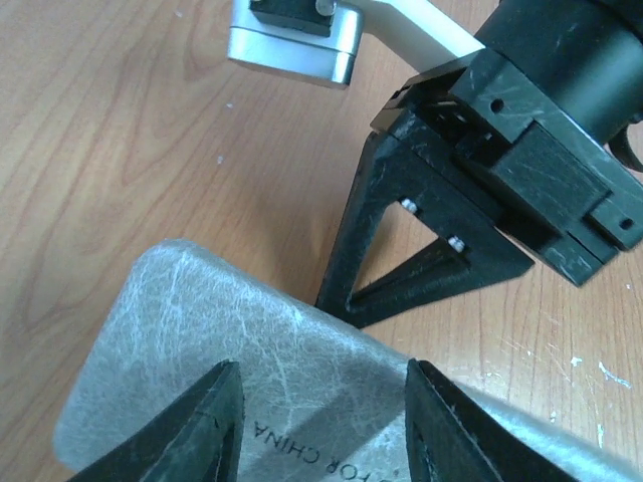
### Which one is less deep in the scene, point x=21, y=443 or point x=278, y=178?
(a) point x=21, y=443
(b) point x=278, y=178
(a) point x=21, y=443

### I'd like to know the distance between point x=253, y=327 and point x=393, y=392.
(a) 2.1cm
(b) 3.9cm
(b) 3.9cm

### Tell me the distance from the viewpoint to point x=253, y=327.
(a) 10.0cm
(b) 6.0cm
(a) 10.0cm

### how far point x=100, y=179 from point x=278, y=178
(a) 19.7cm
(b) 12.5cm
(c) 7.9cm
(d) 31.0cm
(c) 7.9cm

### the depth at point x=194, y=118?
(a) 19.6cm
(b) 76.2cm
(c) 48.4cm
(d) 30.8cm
(a) 19.6cm

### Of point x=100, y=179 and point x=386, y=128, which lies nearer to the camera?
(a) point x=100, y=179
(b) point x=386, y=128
(b) point x=386, y=128

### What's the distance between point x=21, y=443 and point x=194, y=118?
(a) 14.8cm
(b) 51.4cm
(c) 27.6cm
(a) 14.8cm

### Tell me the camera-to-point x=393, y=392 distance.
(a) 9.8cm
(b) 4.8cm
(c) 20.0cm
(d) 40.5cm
(a) 9.8cm

